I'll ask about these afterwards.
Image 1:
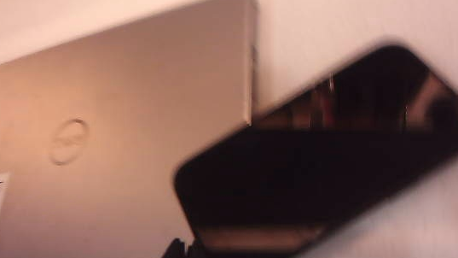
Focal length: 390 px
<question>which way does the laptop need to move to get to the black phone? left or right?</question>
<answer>Right.</answer>
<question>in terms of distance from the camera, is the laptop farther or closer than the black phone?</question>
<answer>Farther.</answer>
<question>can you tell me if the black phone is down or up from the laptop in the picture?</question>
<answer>Down.</answer>
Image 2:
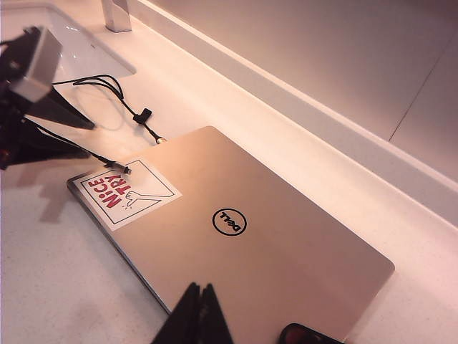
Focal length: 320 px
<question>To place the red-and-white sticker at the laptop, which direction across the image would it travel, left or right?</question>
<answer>Right.</answer>
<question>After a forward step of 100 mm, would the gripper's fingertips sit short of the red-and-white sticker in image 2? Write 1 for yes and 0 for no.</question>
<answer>1</answer>
